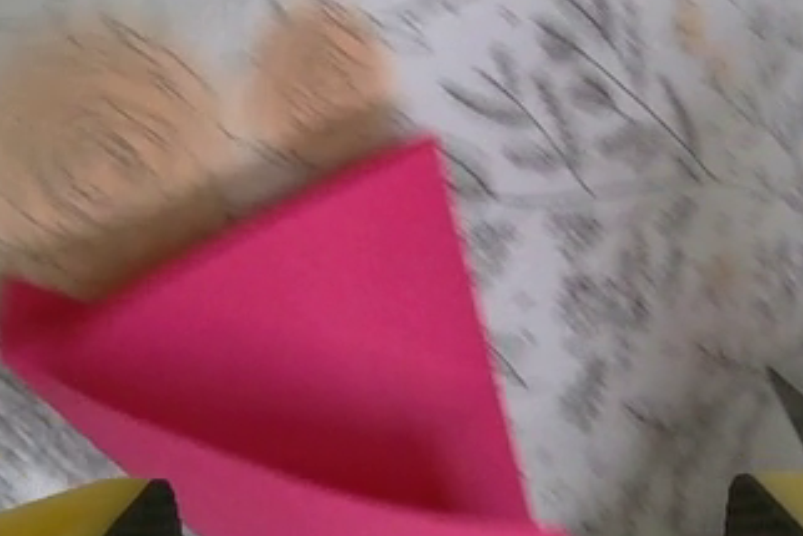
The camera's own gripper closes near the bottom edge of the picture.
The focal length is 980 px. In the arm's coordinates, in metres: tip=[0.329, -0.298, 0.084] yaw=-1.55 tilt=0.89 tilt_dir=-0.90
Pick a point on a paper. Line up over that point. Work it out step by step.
Paper: at (302, 370)
Spot straight below the gripper: (143, 416)
Offset right in the image ≈ 0.029 m
Offset up in the image ≈ 0.002 m
Image right, in the arm's axes = (cos(yaw), sin(yaw)) = (cos(-1.55), sin(-1.55)) = (0.021, -1.000)
Image up, in the arm's axes = (-sin(yaw), cos(yaw)) = (1.000, 0.021)
Move = offset right × image right + offset up × image up = 0.029 × (0.021, -1.000) + 0.002 × (1.000, 0.021) = (0.003, -0.029) m
Target = tip + move = (0.329, -0.298) + (0.003, -0.029) = (0.332, -0.327) m
Distance to move = √(0.003² + (-0.029)²) = 0.029 m
Already lined up (within 0.02 m)? 0.029 ≥ 0.02, so no
